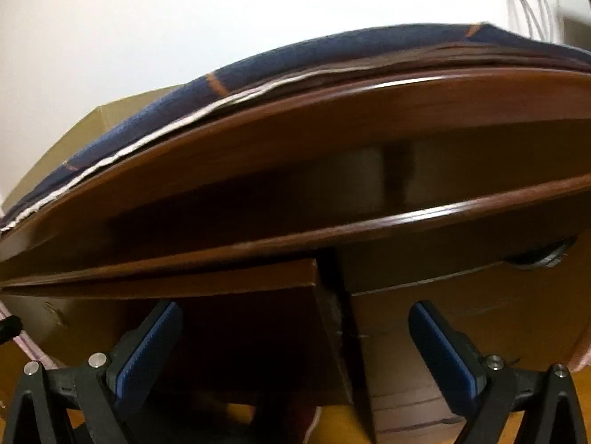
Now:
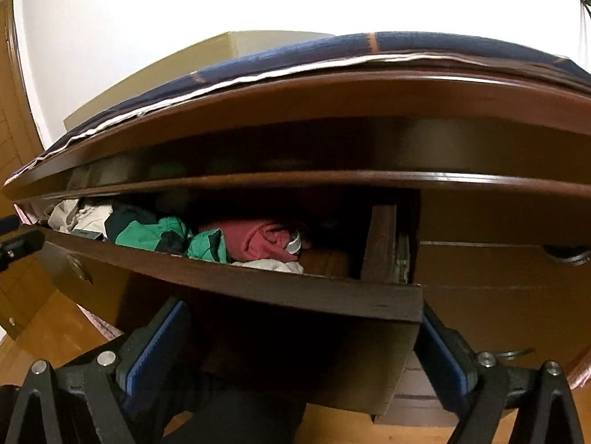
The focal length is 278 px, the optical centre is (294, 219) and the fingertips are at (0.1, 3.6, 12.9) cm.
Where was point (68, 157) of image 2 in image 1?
[10, 244]
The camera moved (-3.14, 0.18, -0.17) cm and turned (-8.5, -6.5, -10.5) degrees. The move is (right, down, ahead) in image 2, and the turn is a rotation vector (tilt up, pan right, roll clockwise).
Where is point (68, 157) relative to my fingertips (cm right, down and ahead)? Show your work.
Same point in image 1: (10, 244)
Lens distortion: too large to triangulate
Depth ≈ 16.9 cm
Right of the camera ≈ -18.8 cm
Down from the camera ≈ -5.1 cm
From the fingertips = (right, down, depth) - fingertips = (-18.8, -5.1, 16.9) - (0.1, 3.6, 12.9) = (-18.9, -8.7, 4.0) cm
If I closed now, would that point be between the fingertips? no
